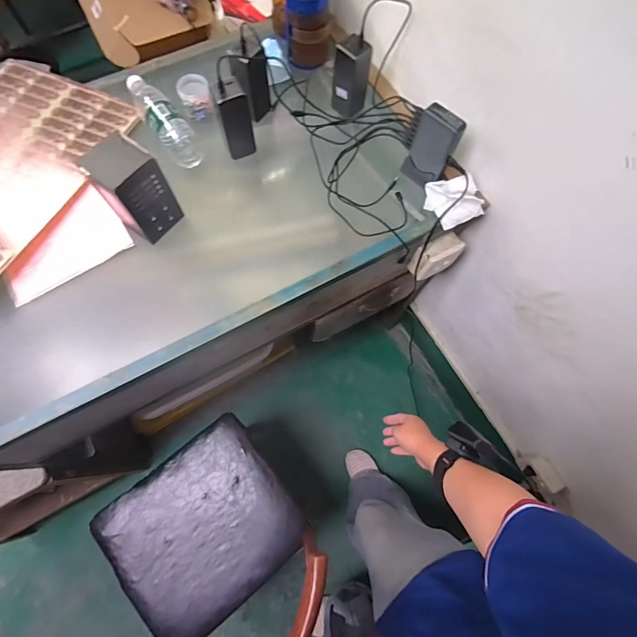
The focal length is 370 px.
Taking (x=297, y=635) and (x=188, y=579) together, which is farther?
(x=188, y=579)

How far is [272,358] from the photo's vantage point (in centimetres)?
124.7

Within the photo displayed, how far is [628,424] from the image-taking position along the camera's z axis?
667mm

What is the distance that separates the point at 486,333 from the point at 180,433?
1.016 metres

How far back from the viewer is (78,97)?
0.758 m

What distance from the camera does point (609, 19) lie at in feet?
1.371

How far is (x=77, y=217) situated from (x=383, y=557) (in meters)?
0.803

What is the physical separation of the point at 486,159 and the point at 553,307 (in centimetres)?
30.0

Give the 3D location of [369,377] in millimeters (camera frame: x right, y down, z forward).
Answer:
(184, 215, 1329)

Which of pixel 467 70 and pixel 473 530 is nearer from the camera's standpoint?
pixel 473 530

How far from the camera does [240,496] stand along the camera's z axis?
2.701 ft

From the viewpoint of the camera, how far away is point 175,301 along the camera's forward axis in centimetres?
80.1

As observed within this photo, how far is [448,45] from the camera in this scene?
62.3 centimetres

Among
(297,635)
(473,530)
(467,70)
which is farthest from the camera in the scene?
(467,70)

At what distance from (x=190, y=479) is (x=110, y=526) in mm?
193

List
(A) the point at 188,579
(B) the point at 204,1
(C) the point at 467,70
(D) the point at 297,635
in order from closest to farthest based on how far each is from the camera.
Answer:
(D) the point at 297,635 → (C) the point at 467,70 → (A) the point at 188,579 → (B) the point at 204,1

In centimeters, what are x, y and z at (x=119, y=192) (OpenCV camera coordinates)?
(-29.2, -18.4, 53.5)

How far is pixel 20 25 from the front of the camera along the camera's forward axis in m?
1.764

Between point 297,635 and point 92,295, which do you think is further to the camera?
point 92,295

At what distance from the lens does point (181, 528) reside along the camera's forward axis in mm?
799

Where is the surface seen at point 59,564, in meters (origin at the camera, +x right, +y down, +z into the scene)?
(-0.798, 0.761, 1.102)

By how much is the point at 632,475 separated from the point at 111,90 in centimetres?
131.0

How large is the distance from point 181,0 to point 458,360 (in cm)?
122.7
